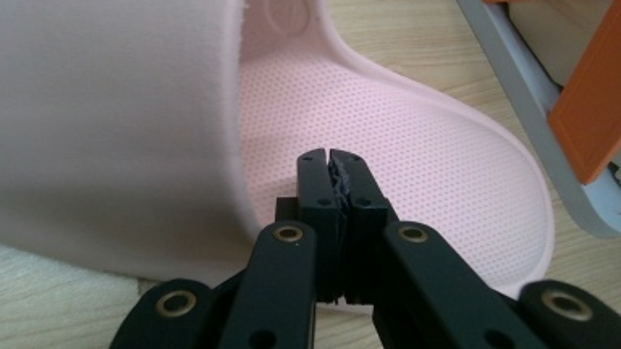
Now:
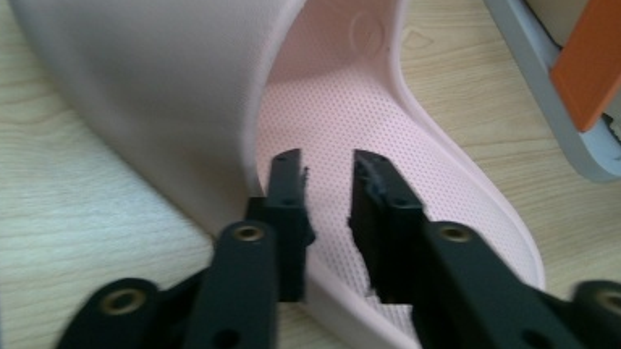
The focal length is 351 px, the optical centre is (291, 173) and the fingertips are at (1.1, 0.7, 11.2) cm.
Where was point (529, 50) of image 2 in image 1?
[525, 90]
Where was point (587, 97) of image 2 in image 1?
[591, 146]
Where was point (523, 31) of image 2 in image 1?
[517, 68]
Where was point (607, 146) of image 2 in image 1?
[612, 199]
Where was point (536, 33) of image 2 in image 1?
[531, 70]
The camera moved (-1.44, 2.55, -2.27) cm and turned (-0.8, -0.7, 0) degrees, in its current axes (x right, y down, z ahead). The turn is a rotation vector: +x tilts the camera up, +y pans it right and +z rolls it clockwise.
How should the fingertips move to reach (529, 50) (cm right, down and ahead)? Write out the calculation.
In image 1: (525, 90)
Lens distortion: small
Without the rotation = (525, 90) rotated by (0.8, 0.7, 0) degrees = (532, 84)
Parallax in y = 84 - 50 = 34 px
Pixels from centre = 84 - 173 = -89 px
Depth = (focal length · move down - pixels from centre · move ahead) / parallax = (351 · 2.55 - (-89) · (-2.27)) / 34 = (895.05 - 202.03) / 34 = 693.02 / 34 = 20.4 cm
Right of the camera ≈ 14.0 cm
Down from the camera ≈ -7.2 cm
Offset = (right, down, depth) - fingertips = (14.0, -7.2, 20.4) - (1.1, 0.7, 11.2) = (12.9, -7.9, 9.2) cm
Between the fingers? no
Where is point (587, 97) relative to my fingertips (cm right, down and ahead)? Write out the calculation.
In image 1: (591, 146)
Lens distortion: small
Without the rotation = (591, 146) rotated by (0.8, 0.7, 0) degrees = (599, 141)
Parallax in y = 141 - 97 = 44 px
Pixels from centre = 141 - 173 = -32 px
Depth = (focal length · move down - pixels from centre · move ahead) / parallax = (351 · 2.55 - (-32) · (-2.27)) / 44 = (895.05 - 72.64) / 44 = 822.41 / 44 = 18.7 cm
Right of the camera ≈ 16.0 cm
Down from the camera ≈ -4.1 cm
Offset = (right, down, depth) - fingertips = (16.0, -4.1, 18.7) - (1.1, 0.7, 11.2) = (14.9, -4.8, 7.5) cm
Between the fingers? no
